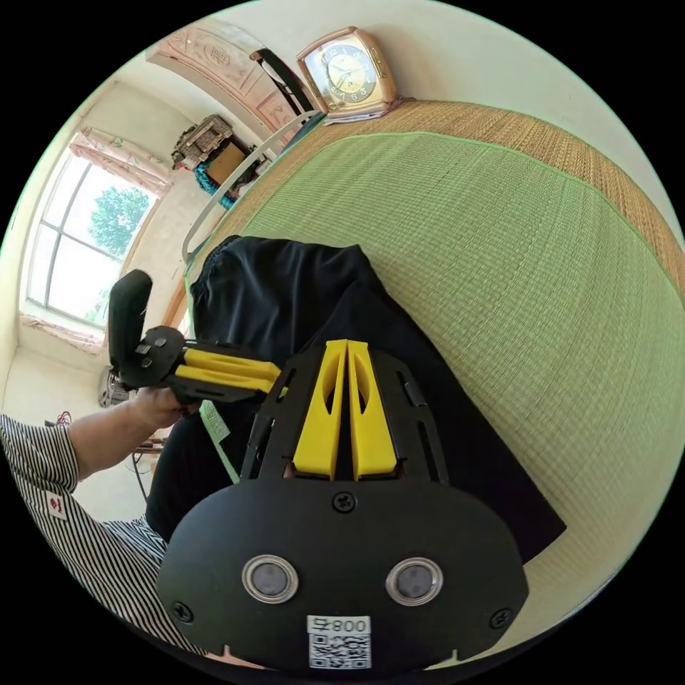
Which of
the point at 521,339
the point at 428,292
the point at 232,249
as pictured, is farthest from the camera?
the point at 232,249

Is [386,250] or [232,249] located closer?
[386,250]

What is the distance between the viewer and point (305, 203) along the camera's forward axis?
369 mm

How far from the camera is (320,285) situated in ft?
0.827

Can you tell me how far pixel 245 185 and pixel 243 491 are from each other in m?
2.325

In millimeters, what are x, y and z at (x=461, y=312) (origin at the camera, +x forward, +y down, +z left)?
(188, -38, -117)

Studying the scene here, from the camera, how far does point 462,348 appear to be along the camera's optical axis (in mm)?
180

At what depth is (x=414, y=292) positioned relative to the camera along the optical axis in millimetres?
217

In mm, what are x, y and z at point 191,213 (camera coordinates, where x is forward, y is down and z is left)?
(1796, -1757, 2044)

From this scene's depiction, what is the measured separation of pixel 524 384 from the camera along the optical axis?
14.3cm

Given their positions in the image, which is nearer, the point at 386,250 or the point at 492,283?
the point at 492,283

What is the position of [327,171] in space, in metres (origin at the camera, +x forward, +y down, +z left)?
(0.371, -0.422, 0.048)

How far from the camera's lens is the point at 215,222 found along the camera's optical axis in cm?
210.0

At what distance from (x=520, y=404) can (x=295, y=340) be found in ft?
0.857

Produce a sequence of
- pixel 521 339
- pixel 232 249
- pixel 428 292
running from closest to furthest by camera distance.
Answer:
1. pixel 521 339
2. pixel 428 292
3. pixel 232 249

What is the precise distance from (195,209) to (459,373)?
3.214 m

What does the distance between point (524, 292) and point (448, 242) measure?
106 mm

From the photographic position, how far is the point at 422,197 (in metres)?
0.238

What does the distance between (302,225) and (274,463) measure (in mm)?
408

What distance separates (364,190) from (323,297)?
0.751 ft

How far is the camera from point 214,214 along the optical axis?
6.599 ft

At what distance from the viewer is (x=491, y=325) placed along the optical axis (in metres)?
0.171
